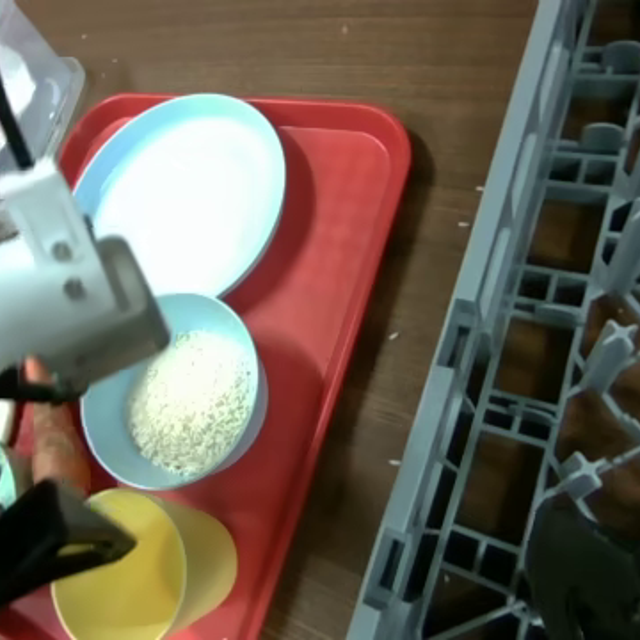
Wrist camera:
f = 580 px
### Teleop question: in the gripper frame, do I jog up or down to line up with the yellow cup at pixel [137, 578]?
down

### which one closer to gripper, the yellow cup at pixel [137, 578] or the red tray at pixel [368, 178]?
the yellow cup

